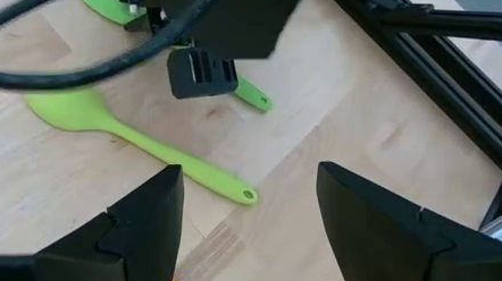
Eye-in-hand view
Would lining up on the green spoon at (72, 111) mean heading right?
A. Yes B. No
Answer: B
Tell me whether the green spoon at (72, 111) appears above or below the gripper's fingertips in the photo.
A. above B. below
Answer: A
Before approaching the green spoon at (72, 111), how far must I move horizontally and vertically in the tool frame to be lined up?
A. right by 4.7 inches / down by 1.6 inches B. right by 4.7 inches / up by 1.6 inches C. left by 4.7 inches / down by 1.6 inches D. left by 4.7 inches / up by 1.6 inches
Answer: C
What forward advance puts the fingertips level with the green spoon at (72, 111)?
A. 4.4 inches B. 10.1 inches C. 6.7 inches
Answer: C
